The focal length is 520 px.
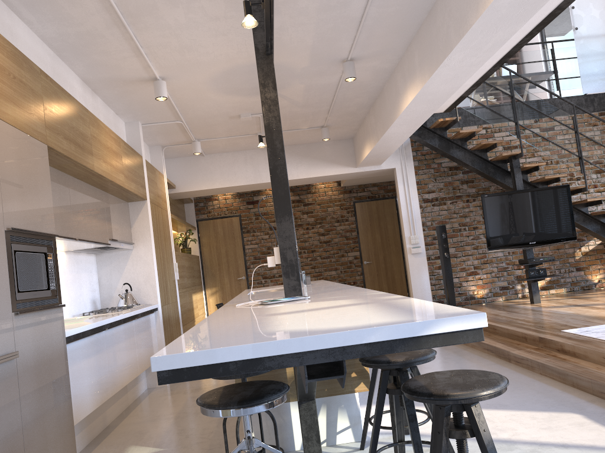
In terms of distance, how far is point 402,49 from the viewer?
462 cm

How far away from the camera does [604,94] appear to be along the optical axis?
804cm

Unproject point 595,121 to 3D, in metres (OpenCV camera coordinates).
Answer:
(4.47, -1.74, 8.01)

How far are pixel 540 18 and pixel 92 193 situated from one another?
13.3ft

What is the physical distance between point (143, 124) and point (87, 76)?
4.86 feet

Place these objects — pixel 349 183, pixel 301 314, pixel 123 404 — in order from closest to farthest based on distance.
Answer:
pixel 301 314, pixel 123 404, pixel 349 183

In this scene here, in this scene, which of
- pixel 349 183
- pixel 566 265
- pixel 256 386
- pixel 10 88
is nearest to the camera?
pixel 256 386

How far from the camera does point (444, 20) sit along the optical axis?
145 inches

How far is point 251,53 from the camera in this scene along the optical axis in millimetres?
4325

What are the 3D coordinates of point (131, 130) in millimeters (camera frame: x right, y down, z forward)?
(-1860, -1132, 5696)

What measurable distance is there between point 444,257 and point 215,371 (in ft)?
21.2

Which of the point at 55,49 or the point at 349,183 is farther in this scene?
the point at 349,183

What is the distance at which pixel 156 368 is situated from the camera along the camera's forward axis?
124 cm

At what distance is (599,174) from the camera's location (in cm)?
695

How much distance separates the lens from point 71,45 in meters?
3.78

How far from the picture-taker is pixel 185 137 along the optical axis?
657 centimetres

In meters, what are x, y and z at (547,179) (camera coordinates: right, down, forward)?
(3.35, -0.75, 7.14)

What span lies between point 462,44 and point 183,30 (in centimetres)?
196

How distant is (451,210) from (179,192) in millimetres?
4019

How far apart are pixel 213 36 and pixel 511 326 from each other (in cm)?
398

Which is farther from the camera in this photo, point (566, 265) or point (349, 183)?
point (349, 183)

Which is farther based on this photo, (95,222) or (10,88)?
(95,222)

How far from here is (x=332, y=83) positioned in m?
5.28
